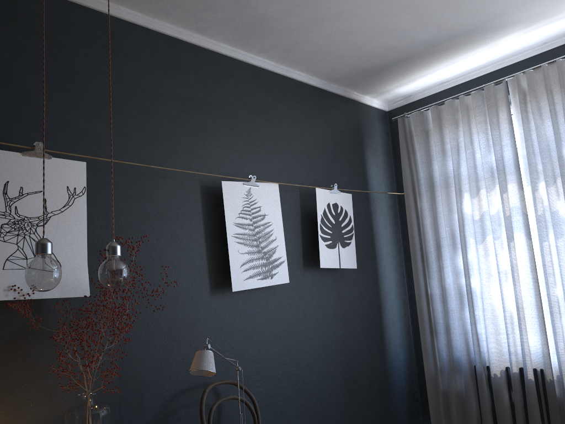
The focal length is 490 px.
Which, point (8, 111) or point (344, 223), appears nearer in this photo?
point (8, 111)

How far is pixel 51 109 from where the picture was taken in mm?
2385

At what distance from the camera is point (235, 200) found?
9.74 ft

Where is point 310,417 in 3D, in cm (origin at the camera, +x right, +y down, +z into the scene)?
(19, 131, 323)

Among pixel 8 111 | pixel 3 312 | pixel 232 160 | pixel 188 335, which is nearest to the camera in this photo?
pixel 3 312

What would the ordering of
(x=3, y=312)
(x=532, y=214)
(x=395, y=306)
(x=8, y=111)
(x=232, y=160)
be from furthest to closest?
(x=395, y=306) > (x=532, y=214) > (x=232, y=160) > (x=8, y=111) > (x=3, y=312)

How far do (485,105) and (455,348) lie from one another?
1854mm

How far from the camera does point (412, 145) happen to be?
4104mm

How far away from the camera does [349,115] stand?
407 centimetres

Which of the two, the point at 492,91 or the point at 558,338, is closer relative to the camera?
the point at 558,338

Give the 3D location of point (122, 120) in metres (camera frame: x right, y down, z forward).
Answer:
(-0.86, -0.53, 2.64)

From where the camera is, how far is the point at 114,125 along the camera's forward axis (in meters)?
2.60

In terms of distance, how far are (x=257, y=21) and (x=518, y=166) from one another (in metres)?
2.03

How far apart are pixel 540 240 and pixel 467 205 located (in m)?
0.62

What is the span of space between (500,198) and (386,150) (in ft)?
3.73

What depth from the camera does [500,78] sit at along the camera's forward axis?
3738mm

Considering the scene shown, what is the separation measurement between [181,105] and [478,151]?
2230 millimetres

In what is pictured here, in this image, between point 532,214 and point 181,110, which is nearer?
point 181,110

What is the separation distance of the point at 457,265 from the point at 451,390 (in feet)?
3.08

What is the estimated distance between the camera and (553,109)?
325 cm

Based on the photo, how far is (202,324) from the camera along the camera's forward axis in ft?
9.11

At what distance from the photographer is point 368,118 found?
14.0 ft

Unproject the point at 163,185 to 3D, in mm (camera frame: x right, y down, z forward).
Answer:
(-668, -191, 2750)
